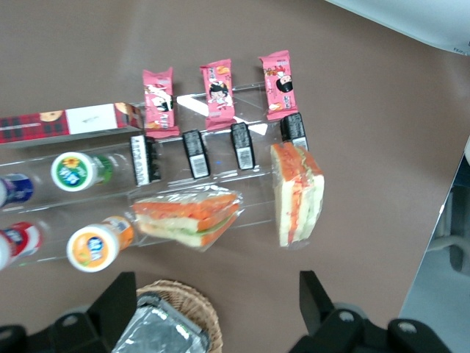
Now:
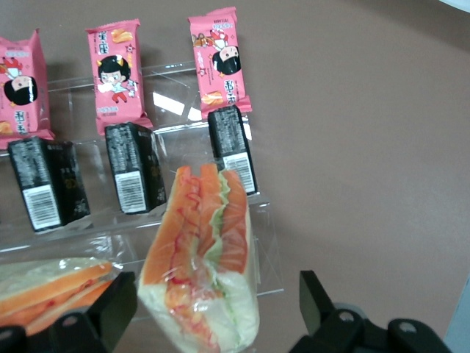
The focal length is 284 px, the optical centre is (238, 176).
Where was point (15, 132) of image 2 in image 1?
[160, 128]
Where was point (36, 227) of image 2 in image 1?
[196, 176]
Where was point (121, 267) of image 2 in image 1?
[239, 198]
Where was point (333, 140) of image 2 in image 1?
[346, 132]
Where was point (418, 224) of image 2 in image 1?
[403, 187]
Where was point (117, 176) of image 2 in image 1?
[237, 149]
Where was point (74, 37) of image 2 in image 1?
[181, 67]
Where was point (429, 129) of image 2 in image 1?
[410, 124]
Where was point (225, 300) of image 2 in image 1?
[314, 188]
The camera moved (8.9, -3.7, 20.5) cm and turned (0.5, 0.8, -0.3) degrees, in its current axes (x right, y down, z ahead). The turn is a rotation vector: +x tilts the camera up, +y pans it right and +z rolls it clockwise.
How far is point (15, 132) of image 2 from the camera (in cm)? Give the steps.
Same point in image 1: (160, 128)
Lens distortion: small
Corrected for the turn = (160, 128) rotated by (-0.5, -0.8, 0.3) degrees = (156, 130)
Disparity in x = 156 - 15 = 141 px
Pixels from centre = 156 - 238 = -82 px
Depth = (focal length × move right - pixels from centre × move ahead) / disparity = (284 × 8.9 - (-82) × 20.5) / 141 = (2527.6 - (-1681)) / 141 = 4208.6 / 141 = 29.8 cm
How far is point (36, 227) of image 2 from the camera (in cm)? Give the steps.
Same point in image 1: (196, 176)
Lens distortion: small
Corrected for the turn = (196, 176) rotated by (-0.5, -0.8, 0.3) degrees = (192, 178)
Disparity in x = 192 - 36 = 156 px
Pixels from centre = 192 - 238 = -46 px
Depth = (focal length × move right - pixels from centre × move ahead) / disparity = (284 × 8.9 - (-46) × 20.5) / 156 = (2527.6 - (-943)) / 156 = 3470.6 / 156 = 22.2 cm
